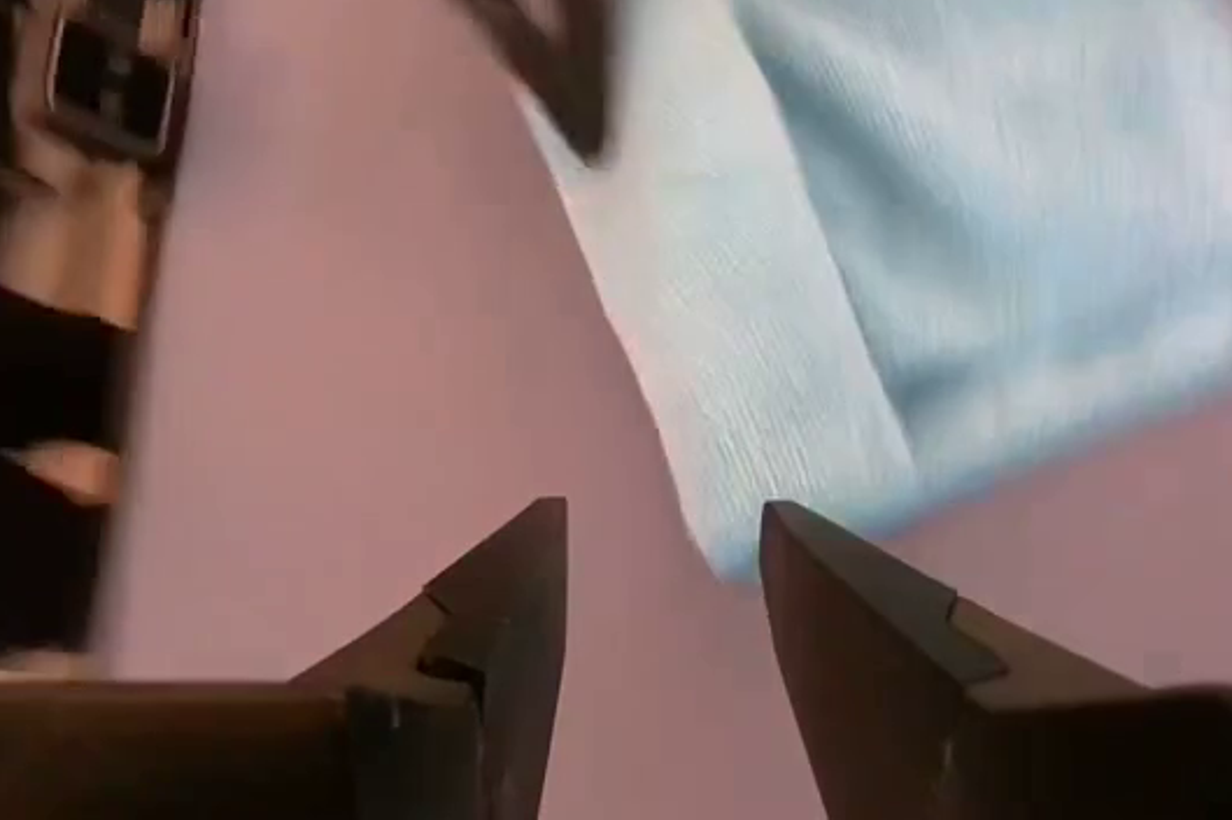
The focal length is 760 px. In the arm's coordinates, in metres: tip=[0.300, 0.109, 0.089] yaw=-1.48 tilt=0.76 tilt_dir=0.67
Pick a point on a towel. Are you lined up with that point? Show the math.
Towel: at (888, 241)
Going straight down, the gripper lands at: (799, 560)
Error right in the image ≈ 0.028 m
Error up in the image ≈ 0.078 m
Image right, in the arm's axes = (cos(yaw), sin(yaw)) = (cos(-1.48), sin(-1.48)) = (0.091, -0.996)
Image up, in the arm's axes = (-sin(yaw), cos(yaw)) = (0.996, 0.091)
Move = error right × image right + error up × image up = 0.028 × (0.091, -0.996) + 0.078 × (0.996, 0.091) = (0.080, -0.021) m
Goal = tip + move = (0.300, 0.109) + (0.080, -0.021) = (0.380, 0.088) m
Distance to move = √(0.080² + (-0.021)²) = 0.083 m
Lined up (within 0.02 m)? 0.083 ≥ 0.02, so no
